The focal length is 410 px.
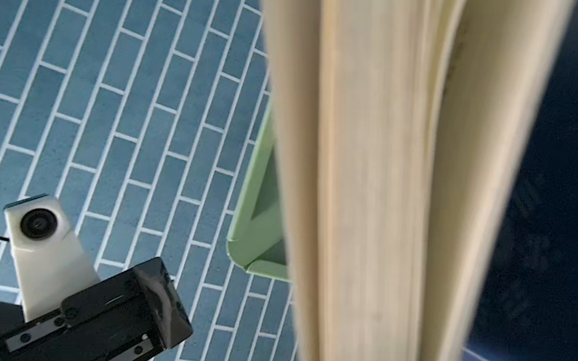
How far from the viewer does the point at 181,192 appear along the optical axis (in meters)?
0.762

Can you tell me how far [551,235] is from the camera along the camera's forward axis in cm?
11.4

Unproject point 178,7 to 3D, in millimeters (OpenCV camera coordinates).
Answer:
(-183, -282, 749)

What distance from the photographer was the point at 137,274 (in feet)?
1.113

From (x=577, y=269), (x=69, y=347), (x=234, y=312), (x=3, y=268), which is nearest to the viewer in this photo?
(x=577, y=269)

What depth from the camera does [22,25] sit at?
69.7 cm

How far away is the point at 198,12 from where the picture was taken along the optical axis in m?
0.758

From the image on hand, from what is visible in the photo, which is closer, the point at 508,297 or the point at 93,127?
the point at 508,297

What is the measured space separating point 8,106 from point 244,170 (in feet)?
1.164

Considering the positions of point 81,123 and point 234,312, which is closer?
point 81,123

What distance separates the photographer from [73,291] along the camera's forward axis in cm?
34.5

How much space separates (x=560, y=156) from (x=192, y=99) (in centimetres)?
70.3

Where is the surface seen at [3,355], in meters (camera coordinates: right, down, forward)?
(-0.180, 0.105, 0.313)

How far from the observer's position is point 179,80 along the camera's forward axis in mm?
754

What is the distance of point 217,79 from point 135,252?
0.308 metres

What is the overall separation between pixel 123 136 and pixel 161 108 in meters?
0.072

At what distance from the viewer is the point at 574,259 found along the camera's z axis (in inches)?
4.20

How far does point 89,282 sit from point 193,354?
47.9 centimetres

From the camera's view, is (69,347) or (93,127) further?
(93,127)

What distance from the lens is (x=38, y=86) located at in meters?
0.705

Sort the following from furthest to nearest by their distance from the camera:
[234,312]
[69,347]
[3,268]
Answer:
[234,312] → [3,268] → [69,347]

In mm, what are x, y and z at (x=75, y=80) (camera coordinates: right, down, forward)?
(-325, -150, 717)

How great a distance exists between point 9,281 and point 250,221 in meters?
0.595
